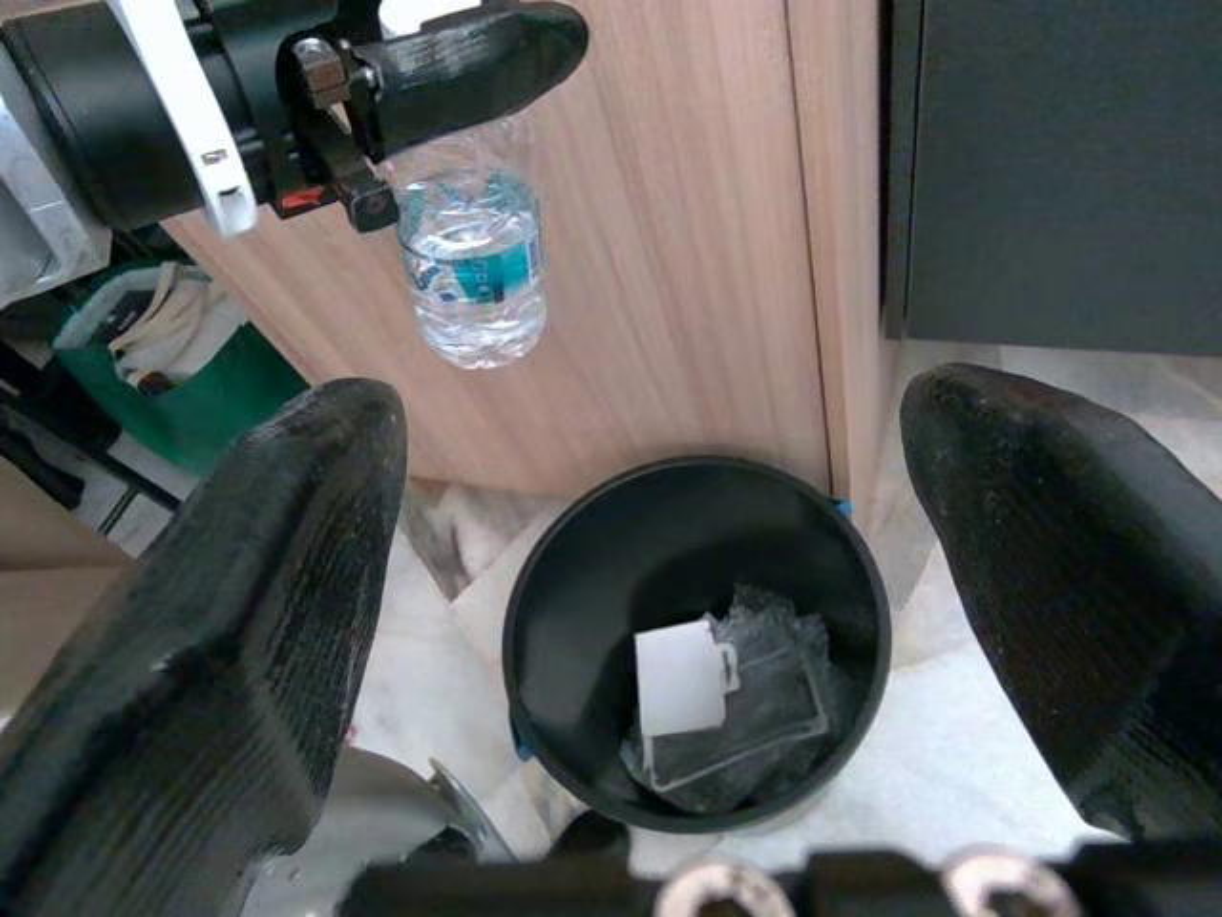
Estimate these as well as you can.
- From this photo, how wide is the white card in cm?
- About 7.5 cm.
- Checking: how far is the white card from my camera right now in cm?
- Its depth is about 66.7 cm.
